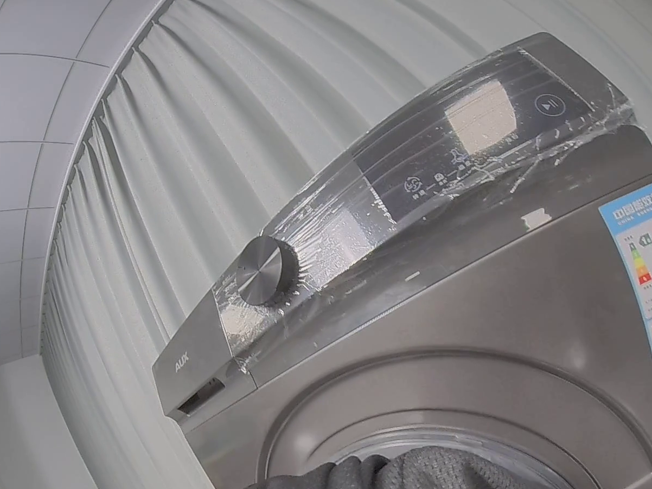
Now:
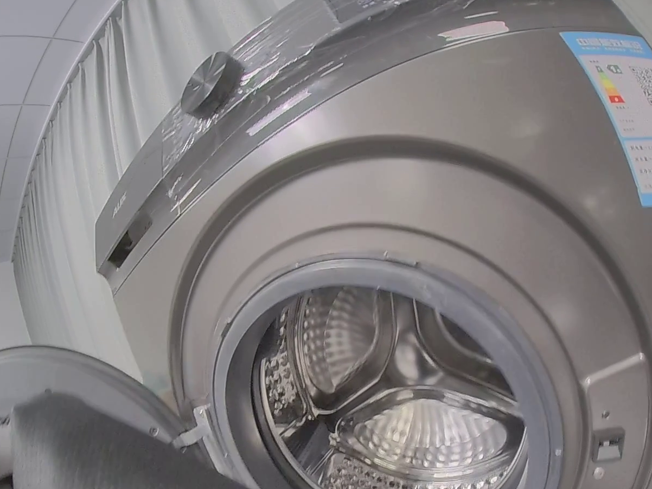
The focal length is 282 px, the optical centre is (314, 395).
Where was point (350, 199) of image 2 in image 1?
[418, 390]
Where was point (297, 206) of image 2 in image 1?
[370, 392]
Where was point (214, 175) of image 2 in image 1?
[286, 361]
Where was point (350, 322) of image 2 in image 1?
hidden
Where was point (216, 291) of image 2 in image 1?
[299, 449]
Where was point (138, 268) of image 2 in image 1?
[213, 421]
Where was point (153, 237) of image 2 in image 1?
[227, 401]
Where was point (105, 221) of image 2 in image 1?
[165, 369]
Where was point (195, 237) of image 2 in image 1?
[274, 408]
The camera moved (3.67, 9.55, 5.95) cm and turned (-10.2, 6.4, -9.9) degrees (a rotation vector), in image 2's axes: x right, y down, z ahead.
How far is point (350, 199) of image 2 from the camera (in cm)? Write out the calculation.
In image 1: (418, 390)
Lens distortion: too large to triangulate
Depth by eye ≈ 15.8 cm
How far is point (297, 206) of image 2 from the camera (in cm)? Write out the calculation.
In image 1: (370, 392)
Lens distortion: too large to triangulate
Depth by eye ≈ 17.6 cm
